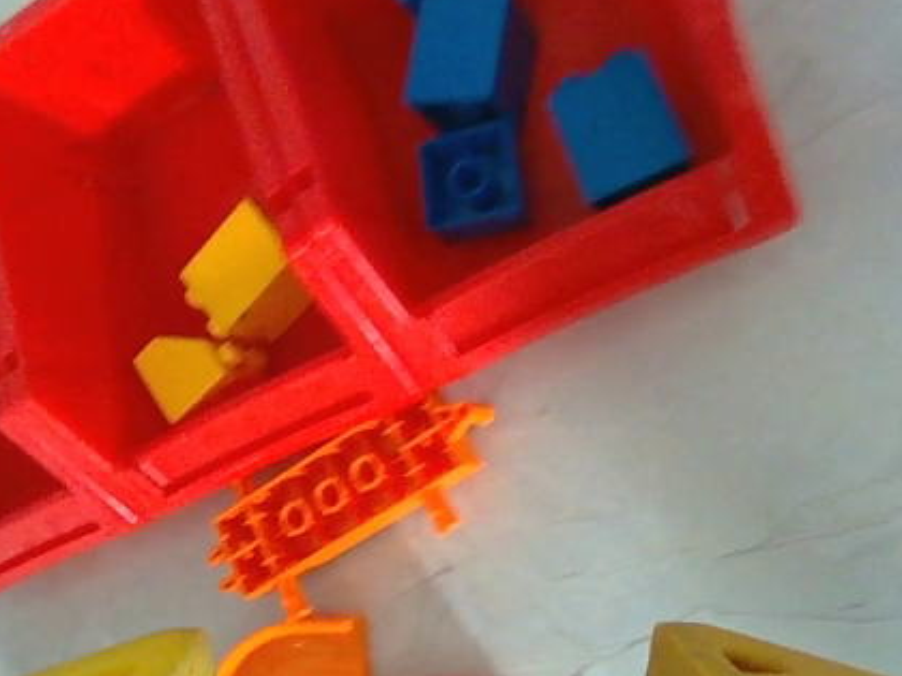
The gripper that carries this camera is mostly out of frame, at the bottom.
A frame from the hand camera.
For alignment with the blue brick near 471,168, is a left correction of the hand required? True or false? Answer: false
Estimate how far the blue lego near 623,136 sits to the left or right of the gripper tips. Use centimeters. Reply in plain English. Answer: For the fingers to line up with the blue lego near 623,136, the hand should shift 5.9 centimeters right.
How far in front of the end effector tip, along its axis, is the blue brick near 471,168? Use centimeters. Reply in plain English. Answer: The axial distance from the jaws to the blue brick near 471,168 is 20.8 centimeters.
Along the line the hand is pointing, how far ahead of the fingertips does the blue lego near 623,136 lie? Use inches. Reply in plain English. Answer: The along-axis distance from the fingertips to the blue lego near 623,136 works out to 7.2 inches.
